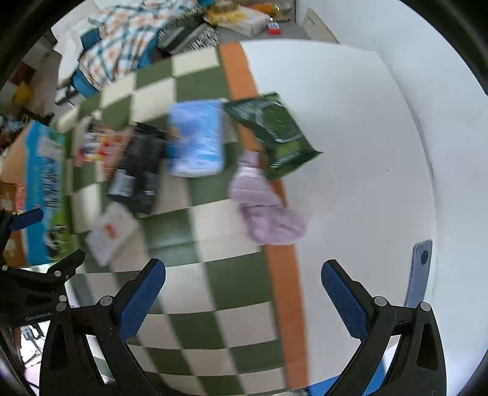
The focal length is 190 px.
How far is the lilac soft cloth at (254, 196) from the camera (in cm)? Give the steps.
Physical size ≈ 11.3 cm
Endpoints: (237, 169), (287, 245)
Size in the image = √((287 - 237)² + (245 - 169)²) = 91 px
Depth = focal length × physical size / size in the image = 190 × 11.3 / 91 = 23.6 cm
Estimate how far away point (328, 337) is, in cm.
24.0
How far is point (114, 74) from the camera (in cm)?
53.4
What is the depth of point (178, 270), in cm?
24.4
